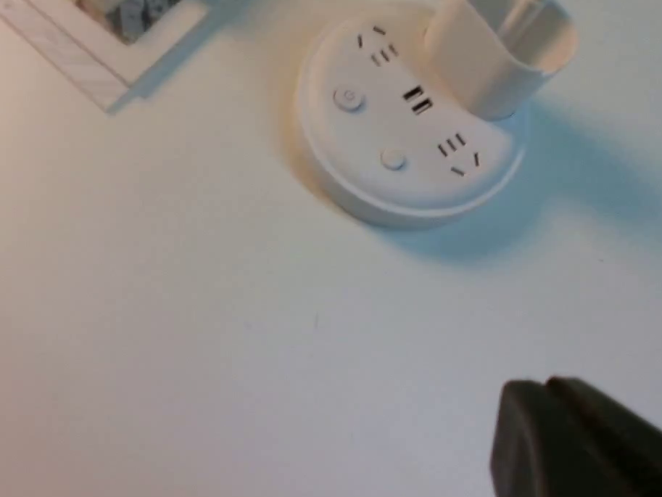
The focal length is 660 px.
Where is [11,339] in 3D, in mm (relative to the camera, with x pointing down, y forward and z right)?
(45, 322, -159)

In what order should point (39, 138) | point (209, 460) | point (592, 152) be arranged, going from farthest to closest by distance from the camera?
1. point (592, 152)
2. point (39, 138)
3. point (209, 460)

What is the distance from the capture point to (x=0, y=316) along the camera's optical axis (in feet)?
1.062

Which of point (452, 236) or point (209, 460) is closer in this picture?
point (209, 460)

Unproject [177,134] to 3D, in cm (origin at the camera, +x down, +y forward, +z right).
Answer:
(-6.4, 36.6, -8.6)

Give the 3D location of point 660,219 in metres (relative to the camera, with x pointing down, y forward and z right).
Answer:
(-0.017, 0.408, 0.199)

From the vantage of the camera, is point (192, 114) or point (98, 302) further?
point (192, 114)

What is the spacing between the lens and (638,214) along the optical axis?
0.406m

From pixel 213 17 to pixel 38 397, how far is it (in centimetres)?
23.4

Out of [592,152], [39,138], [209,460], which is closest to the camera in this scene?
[209,460]

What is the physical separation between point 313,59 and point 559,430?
30.2 cm

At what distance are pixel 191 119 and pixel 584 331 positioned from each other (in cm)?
25.3

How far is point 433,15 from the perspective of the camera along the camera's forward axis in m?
0.382

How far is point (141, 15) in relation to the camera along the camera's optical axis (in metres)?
0.374

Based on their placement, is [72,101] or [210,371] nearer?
[210,371]

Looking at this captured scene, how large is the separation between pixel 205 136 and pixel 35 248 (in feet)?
0.358

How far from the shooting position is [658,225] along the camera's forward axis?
40.7 cm

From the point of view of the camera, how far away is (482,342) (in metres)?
0.366

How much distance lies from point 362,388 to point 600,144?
0.705ft

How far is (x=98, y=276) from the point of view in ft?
1.107

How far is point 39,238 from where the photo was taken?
33.7 centimetres

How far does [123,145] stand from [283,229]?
0.099 m

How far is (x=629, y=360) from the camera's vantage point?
1.244 feet
